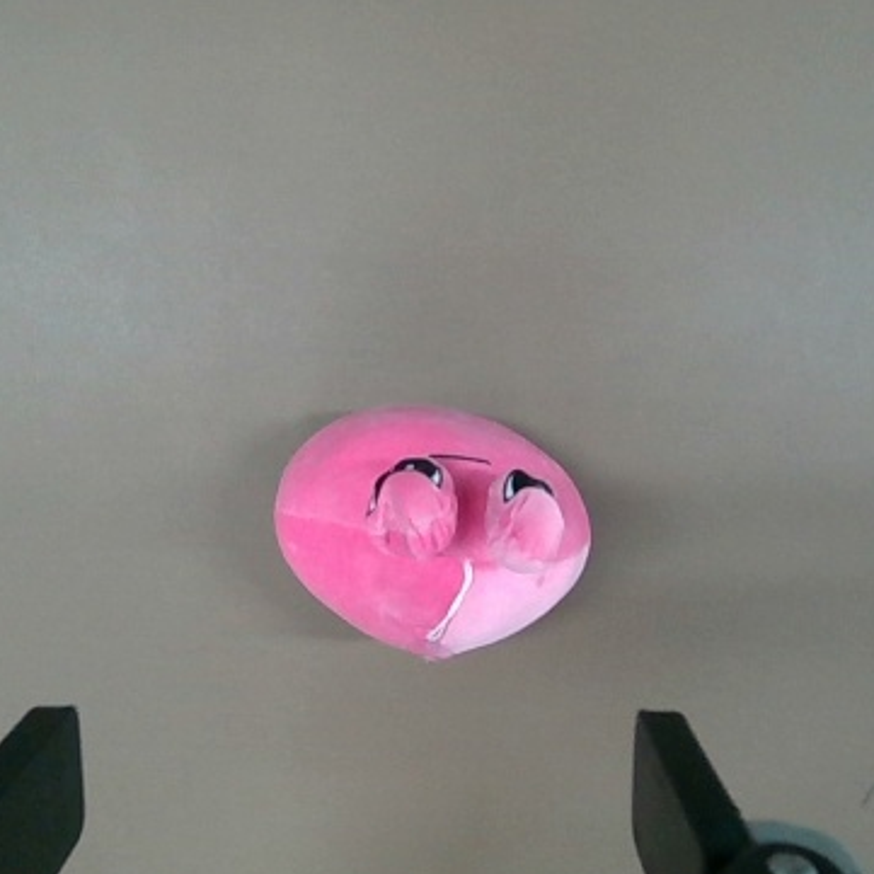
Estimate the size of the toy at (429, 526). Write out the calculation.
Actual span ≈ 17.4 cm
Edges: (305, 443), (551, 607)
Span in the image = √((551 − 305)² + (607 − 443)²) = 296 px
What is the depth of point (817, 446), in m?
0.661
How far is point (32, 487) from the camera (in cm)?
63.6
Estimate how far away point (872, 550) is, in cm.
66.6
